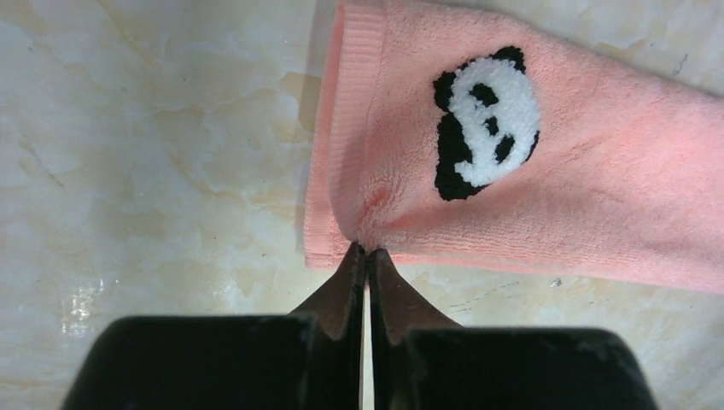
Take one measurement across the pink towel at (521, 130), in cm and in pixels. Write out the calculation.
Real span ≈ 12.8 cm
Edges: (513, 270), (528, 26)
Span in pixels = √((528 − 513)² + (270 − 26)²) = 244 px
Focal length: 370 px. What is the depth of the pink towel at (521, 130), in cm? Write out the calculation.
Distance from the camera = focal length × real span / span in pixels = 370 × 12.8 / 244 = 19.4 cm
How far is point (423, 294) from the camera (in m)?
0.227
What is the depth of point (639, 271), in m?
0.244
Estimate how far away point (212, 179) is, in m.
0.162
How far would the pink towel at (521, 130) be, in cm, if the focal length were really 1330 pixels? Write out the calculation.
Distance from the camera = focal length × real span / span in pixels = 1330 × 12.8 / 244 = 69.8 cm
